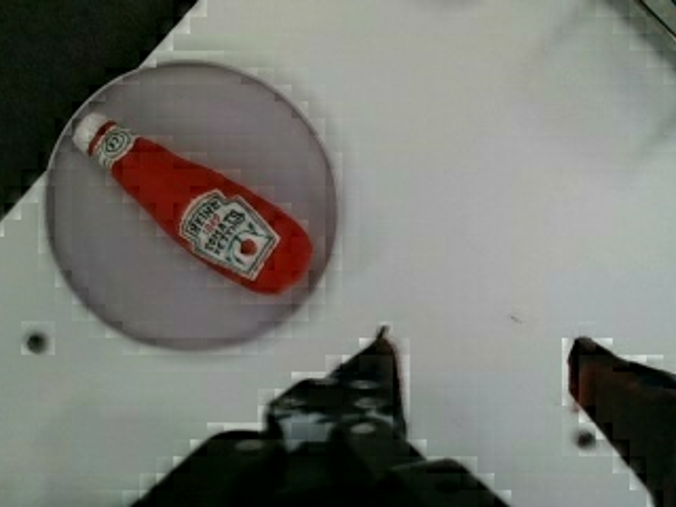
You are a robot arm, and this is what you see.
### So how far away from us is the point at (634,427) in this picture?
14.2 cm

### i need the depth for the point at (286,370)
58.3 cm

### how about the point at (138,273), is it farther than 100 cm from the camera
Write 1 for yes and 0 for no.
0

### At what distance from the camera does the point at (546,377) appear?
58.2 cm

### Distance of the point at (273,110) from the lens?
57.4 cm

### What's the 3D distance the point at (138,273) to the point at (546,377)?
37.3 cm

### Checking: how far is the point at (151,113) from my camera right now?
56.2 cm

